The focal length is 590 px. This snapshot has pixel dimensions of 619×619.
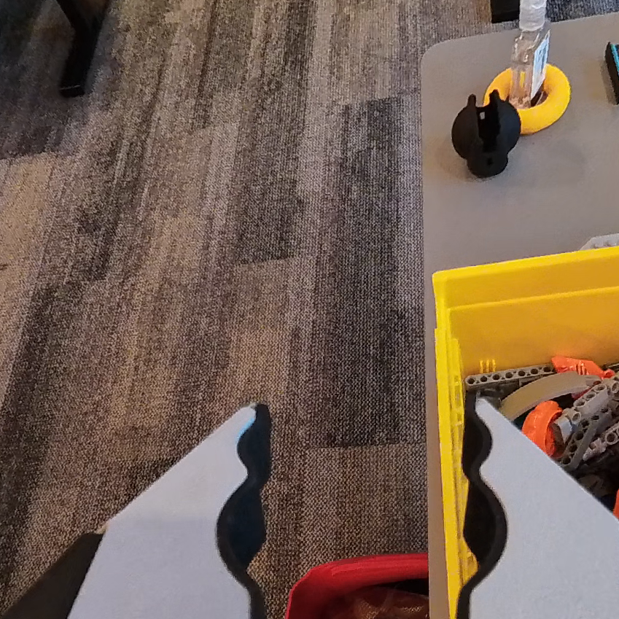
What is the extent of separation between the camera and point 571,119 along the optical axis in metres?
0.505

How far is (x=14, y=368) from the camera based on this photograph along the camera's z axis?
1520 mm

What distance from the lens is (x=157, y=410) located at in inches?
52.63

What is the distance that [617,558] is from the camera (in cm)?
7.6

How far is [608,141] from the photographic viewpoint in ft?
1.579

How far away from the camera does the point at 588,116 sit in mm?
502

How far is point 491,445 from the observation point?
10.8 centimetres

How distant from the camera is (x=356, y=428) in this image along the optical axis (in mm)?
1179

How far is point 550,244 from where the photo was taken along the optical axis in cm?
43.7
